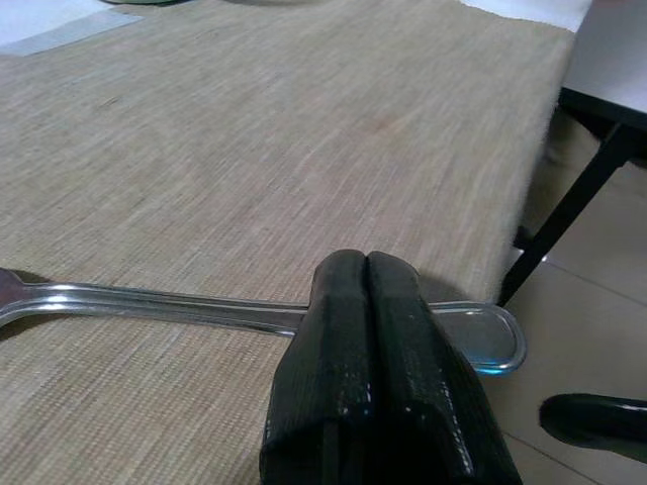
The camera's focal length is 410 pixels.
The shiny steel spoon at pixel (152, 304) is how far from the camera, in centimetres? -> From the viewpoint of this photo, the shiny steel spoon at pixel (152, 304) is 10.7 cm away.
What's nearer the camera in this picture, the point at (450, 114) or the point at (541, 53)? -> In the comparison between the point at (450, 114) and the point at (541, 53), the closer to the camera is the point at (450, 114).
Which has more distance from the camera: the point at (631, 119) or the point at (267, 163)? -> Measured from the camera, the farther of the point at (267, 163) and the point at (631, 119) is the point at (631, 119).
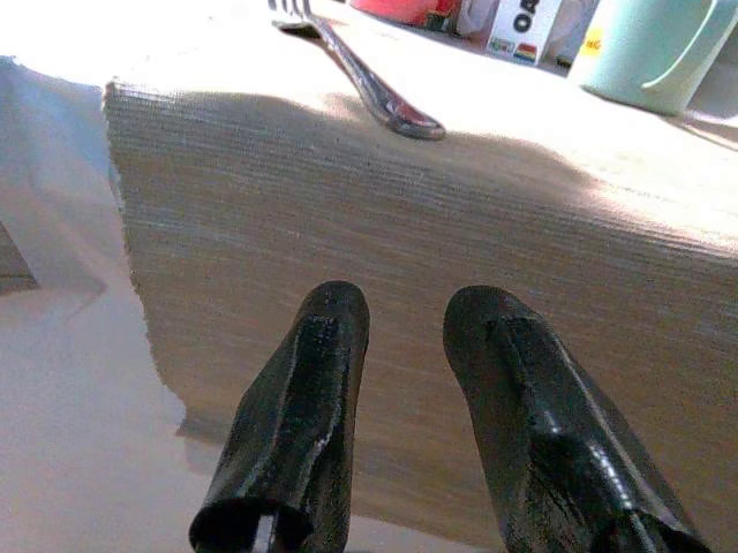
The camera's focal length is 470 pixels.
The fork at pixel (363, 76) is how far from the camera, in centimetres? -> From the viewpoint of this photo, the fork at pixel (363, 76) is 16.5 cm away.
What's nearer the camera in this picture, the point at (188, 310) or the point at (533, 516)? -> In the comparison between the point at (188, 310) and the point at (533, 516), the closer to the camera is the point at (533, 516).
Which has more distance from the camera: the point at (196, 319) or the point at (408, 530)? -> Measured from the camera, the farther of the point at (408, 530) and the point at (196, 319) is the point at (408, 530).
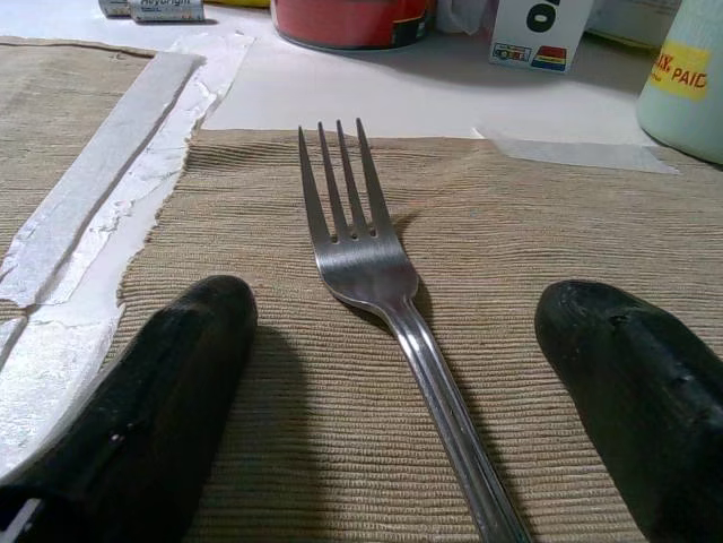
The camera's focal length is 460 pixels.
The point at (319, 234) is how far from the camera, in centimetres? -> From the viewpoint of this photo, the point at (319, 234) is 13.7 cm away.
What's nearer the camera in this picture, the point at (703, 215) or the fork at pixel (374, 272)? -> In the comparison between the point at (703, 215) and the fork at pixel (374, 272), the closer to the camera is the fork at pixel (374, 272).
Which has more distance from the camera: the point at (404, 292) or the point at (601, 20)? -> Measured from the camera, the farther of the point at (601, 20) and the point at (404, 292) is the point at (601, 20).
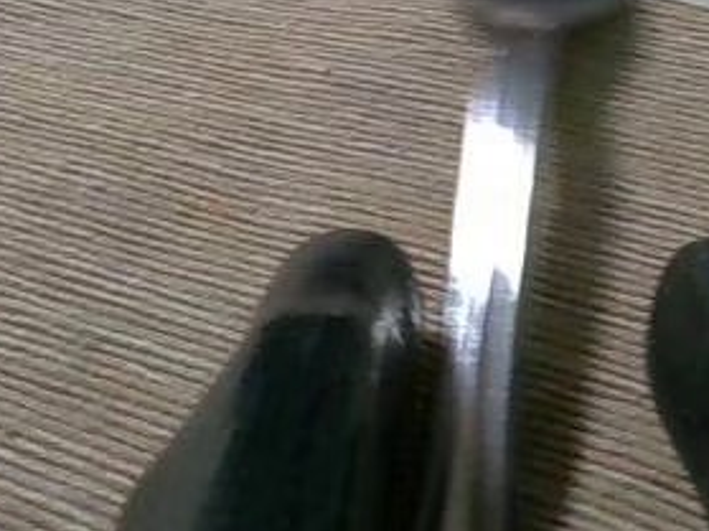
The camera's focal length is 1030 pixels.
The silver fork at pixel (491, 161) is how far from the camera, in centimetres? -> From the viewpoint of this photo, the silver fork at pixel (491, 161) is 12.3 cm away.
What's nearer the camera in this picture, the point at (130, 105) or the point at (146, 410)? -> In the comparison between the point at (130, 105) and the point at (146, 410), the closer to the camera is the point at (146, 410).
